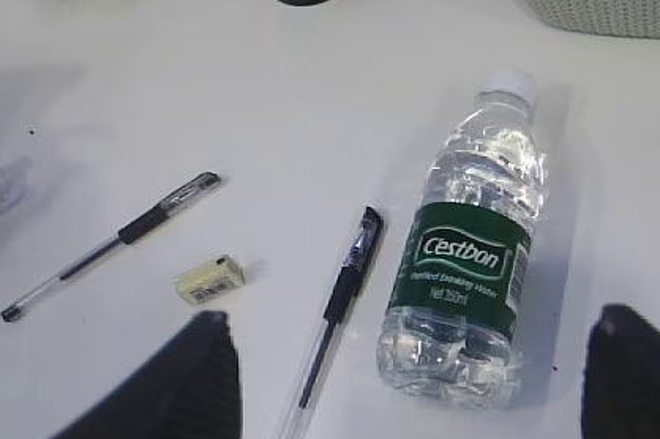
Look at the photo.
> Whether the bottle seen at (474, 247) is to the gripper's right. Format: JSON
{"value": true}
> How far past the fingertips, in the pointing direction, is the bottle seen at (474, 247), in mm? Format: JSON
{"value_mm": 204}
